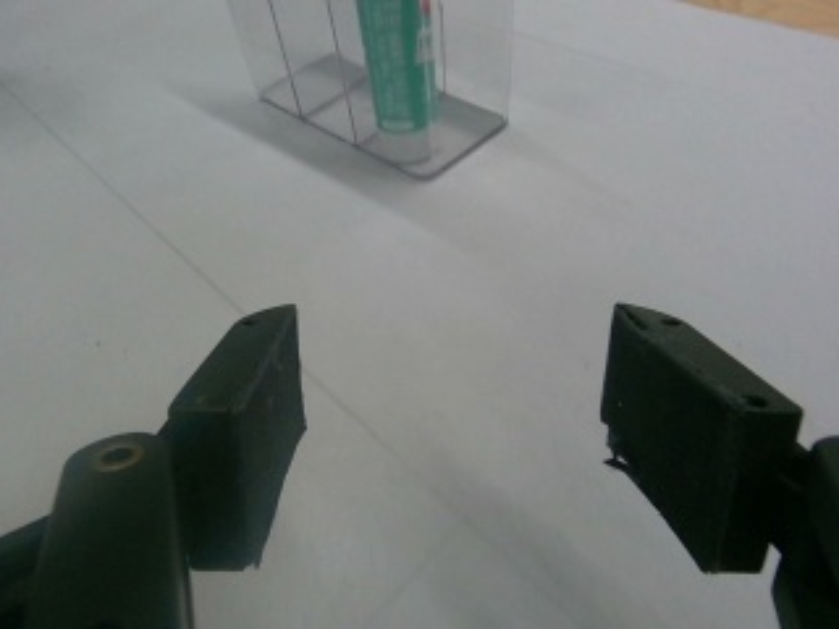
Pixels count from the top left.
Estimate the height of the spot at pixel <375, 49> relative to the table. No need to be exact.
approximately 5 cm

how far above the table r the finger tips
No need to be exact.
approximately 6 cm

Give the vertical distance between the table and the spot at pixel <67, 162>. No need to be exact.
approximately 0 cm

